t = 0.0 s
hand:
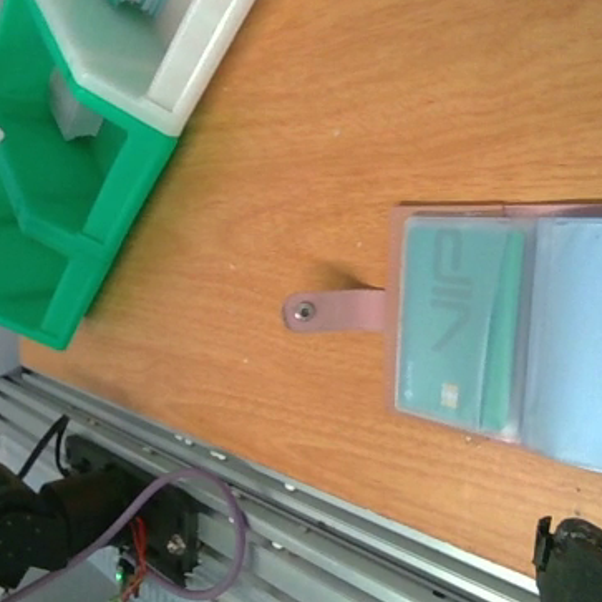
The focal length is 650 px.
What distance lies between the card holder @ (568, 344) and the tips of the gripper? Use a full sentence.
From the end effector fingertips to the card holder @ (568, 344) it is 20.3 cm.
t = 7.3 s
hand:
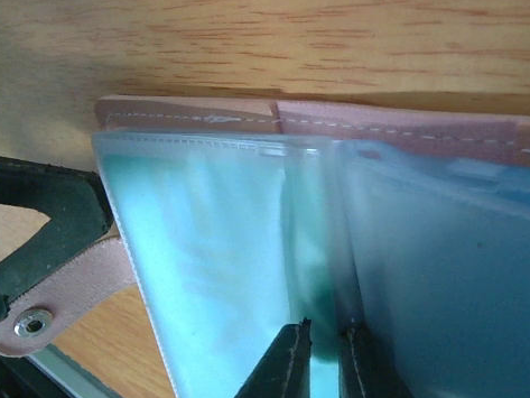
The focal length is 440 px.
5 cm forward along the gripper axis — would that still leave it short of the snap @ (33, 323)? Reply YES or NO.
NO
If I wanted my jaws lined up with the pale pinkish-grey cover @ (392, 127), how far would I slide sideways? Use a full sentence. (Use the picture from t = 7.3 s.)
The lateral offset of the pale pinkish-grey cover @ (392, 127) from the gripper fingertips is 1.0 cm right.
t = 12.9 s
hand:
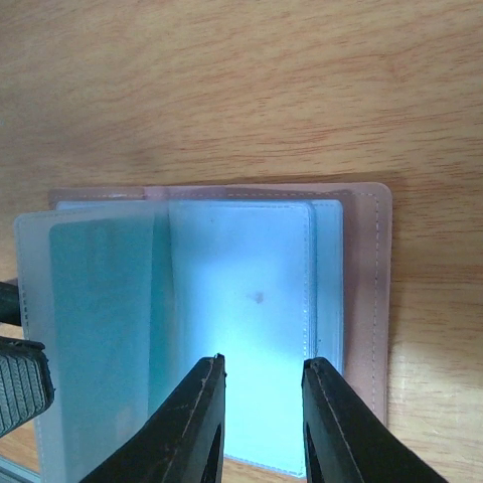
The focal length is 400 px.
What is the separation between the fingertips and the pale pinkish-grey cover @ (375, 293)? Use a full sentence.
The gap between the jaw tips and the pale pinkish-grey cover @ (375, 293) is about 5.1 cm.
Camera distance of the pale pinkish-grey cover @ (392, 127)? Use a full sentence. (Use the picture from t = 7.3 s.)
The distance between the lens and the pale pinkish-grey cover @ (392, 127) is 6.9 cm.
